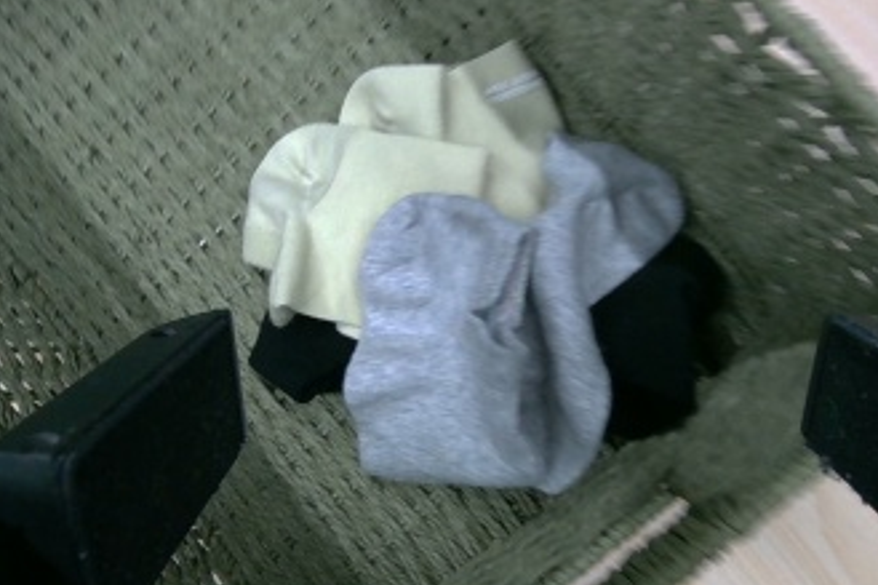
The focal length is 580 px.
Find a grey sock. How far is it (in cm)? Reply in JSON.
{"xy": [479, 380], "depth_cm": 19.9}
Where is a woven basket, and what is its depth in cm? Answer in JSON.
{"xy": [108, 89], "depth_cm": 27.7}
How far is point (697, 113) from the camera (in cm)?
18.9
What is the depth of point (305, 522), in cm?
25.1
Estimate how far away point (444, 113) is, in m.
0.231
